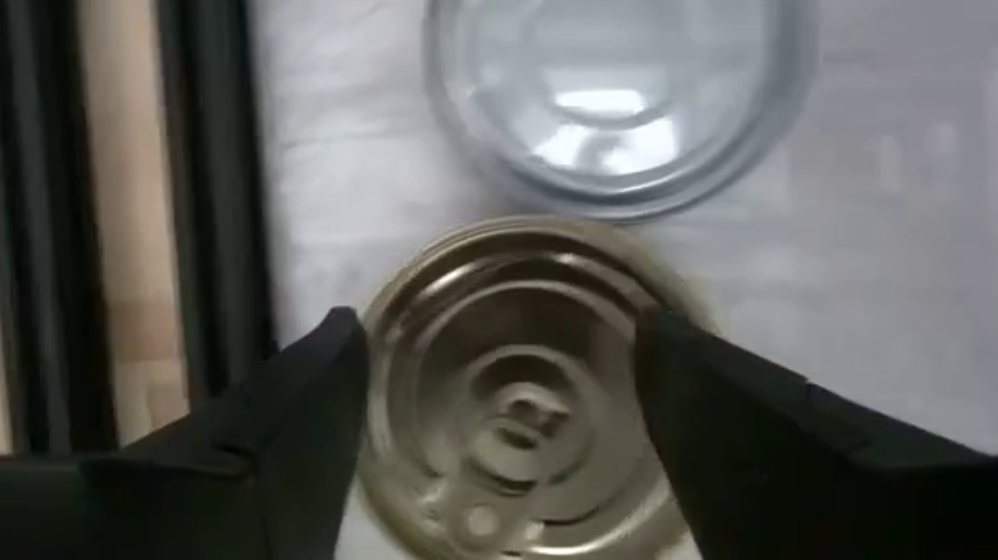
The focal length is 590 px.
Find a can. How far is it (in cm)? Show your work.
Pixel: (623, 17)
Edges: (425, 61), (813, 61)
Size in the image = 813 − 425 = 388 px
Real size ≈ 10.6 cm
Depth = focal length × real size ÷ size in the image = 590 × 10.6 ÷ 388 = 16.1 cm
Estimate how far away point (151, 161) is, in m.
0.174
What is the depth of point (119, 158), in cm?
17.4
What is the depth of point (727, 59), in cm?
16.1
